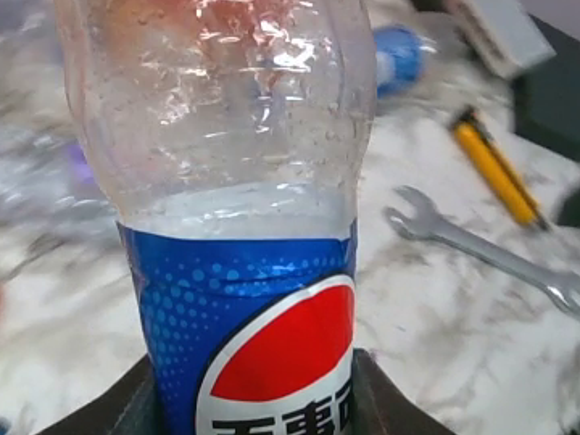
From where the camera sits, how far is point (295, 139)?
9.9cm

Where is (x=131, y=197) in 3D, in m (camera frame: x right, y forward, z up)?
(-0.025, 0.099, 0.003)

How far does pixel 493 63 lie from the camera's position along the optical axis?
0.657 metres

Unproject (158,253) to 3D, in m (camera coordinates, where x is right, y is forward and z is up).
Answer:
(-0.021, 0.100, -0.006)

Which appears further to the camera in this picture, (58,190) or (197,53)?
(58,190)

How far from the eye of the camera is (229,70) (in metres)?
0.095

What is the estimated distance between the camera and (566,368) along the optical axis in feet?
1.829

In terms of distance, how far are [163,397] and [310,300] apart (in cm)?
3.3

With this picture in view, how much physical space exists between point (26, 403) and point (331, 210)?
0.319 m

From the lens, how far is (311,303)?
10.3 centimetres

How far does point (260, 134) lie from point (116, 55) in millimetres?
24

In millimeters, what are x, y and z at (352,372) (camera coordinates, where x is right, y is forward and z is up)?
(12, 116, -29)

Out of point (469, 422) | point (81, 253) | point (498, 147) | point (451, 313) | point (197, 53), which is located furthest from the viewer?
point (498, 147)

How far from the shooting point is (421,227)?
549 millimetres

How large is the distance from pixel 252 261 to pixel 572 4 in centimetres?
77.9

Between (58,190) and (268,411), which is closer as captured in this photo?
(268,411)

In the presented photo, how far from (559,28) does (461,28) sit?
0.633 ft

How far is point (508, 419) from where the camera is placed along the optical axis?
0.504 m

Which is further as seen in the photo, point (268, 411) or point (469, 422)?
point (469, 422)

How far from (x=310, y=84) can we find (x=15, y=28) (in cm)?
40.7

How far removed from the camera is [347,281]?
11.1cm

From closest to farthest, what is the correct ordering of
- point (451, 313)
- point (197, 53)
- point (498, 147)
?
point (197, 53) < point (451, 313) < point (498, 147)

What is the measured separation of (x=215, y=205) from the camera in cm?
9.6
